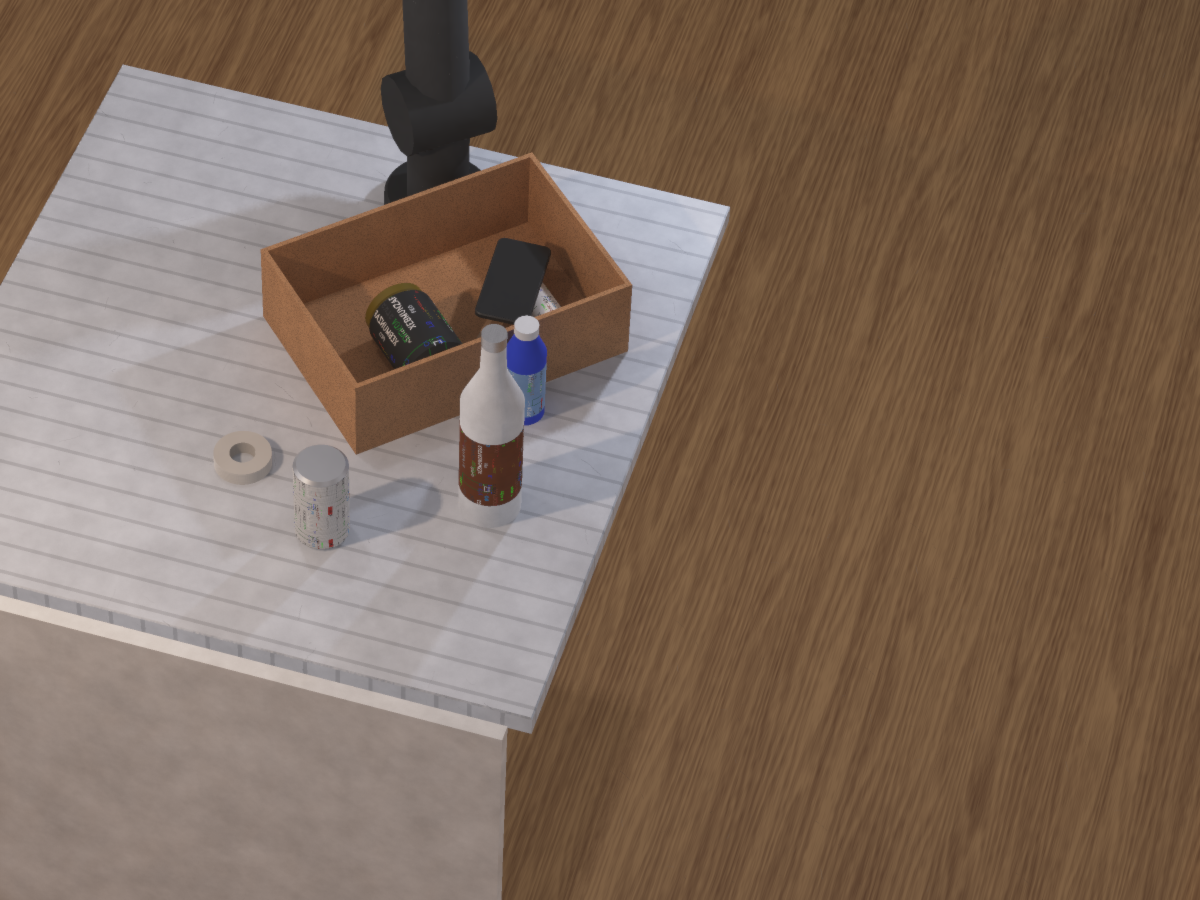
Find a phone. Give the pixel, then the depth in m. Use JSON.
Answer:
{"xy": [512, 281], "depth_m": 4.860}

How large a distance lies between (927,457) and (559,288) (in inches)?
42.15

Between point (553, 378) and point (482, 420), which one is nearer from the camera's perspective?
point (482, 420)

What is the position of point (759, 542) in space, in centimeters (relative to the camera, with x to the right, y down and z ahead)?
(23.4, 13.6, 571.8)

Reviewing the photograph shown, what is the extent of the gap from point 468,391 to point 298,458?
0.716ft

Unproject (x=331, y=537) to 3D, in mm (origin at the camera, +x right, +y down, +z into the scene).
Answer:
(-319, 104, 4630)

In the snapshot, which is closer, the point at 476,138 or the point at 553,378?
the point at 553,378

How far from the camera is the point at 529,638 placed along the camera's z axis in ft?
14.997

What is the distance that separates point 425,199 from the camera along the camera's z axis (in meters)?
4.887

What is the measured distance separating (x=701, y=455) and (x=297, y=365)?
1.126m

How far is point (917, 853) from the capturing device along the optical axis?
5.360m

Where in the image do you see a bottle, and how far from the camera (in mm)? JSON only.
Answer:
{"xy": [528, 366], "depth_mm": 4711}

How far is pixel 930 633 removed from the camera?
5.618 m

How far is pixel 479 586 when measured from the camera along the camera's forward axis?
4.620m

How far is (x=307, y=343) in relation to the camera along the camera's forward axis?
15.643 feet

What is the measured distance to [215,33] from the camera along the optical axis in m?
6.394

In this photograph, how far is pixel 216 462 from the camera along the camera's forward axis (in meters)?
4.707

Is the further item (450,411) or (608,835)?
(608,835)

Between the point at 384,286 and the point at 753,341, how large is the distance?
3.831 feet
